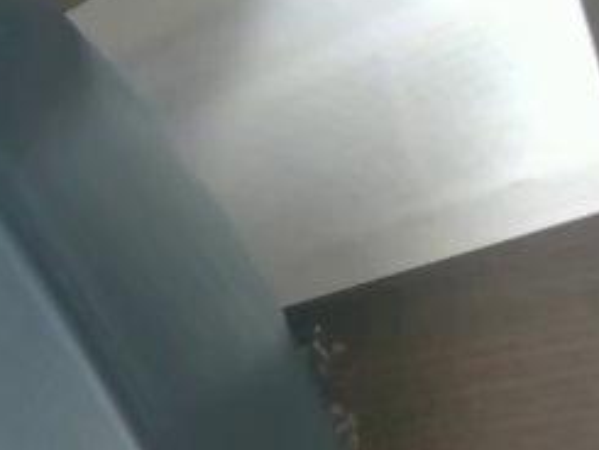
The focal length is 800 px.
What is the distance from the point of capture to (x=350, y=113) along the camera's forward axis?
5.74 inches

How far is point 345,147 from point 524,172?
3.3cm

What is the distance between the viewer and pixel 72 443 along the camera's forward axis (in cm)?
11.4

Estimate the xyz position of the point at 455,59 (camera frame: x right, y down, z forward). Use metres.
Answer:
(0.027, -0.028, 0.136)

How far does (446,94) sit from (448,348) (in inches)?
1.72

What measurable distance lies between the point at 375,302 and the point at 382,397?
0.058 feet

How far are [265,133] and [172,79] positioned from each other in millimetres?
24

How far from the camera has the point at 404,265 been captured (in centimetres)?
14.1

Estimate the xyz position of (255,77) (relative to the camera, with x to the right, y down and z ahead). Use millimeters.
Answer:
(-8, -28, 156)

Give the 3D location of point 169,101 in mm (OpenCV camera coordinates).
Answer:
(-26, -25, 166)

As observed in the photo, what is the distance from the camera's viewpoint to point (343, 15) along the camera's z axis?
146mm

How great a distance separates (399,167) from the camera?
0.463ft

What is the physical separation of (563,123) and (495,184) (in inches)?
0.58

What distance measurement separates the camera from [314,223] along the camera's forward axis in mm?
150

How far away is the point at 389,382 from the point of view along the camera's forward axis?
0.142 m

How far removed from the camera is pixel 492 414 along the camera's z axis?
0.133 meters

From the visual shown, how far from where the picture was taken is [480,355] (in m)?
0.134
